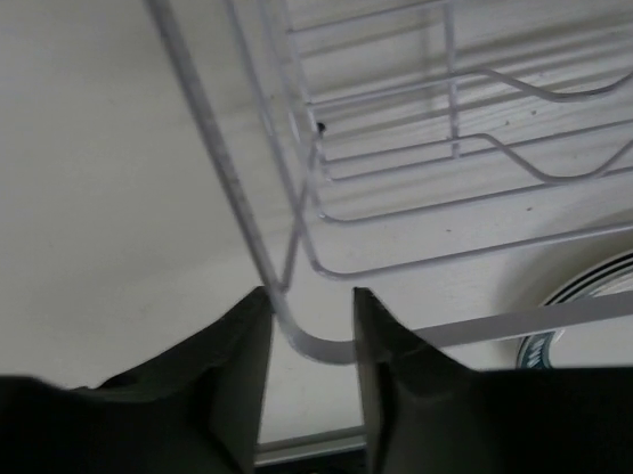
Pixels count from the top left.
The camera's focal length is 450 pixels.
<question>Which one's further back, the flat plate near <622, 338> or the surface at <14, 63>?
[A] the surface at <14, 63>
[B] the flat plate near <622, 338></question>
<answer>B</answer>
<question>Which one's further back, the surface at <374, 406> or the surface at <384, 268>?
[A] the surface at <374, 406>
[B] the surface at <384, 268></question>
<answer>B</answer>
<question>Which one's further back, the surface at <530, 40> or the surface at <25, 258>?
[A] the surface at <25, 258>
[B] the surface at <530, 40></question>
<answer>A</answer>
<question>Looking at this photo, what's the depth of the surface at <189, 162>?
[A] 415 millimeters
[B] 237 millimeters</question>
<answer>B</answer>
